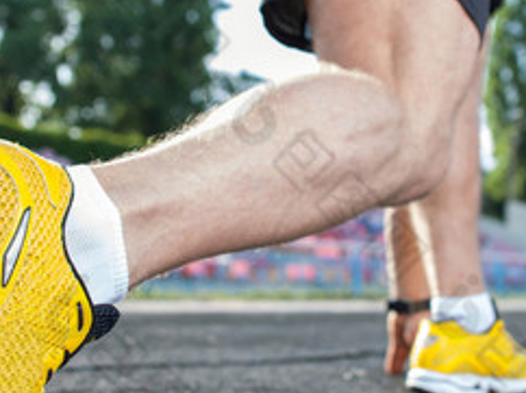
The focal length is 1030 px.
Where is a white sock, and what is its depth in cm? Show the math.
Position in the image: (96, 239)
Opposite edges: (79, 166), (109, 302)
Size in the image = sqrt((109 - 79)**2 + (302 - 166)**2) = 139 px
Real size ~ 10.3 cm
Distance = focal length * real size / size in the image = 1030 * 10.3 / 139 = 76.3 cm
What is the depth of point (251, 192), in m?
0.82
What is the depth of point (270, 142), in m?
0.83
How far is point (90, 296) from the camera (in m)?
0.76
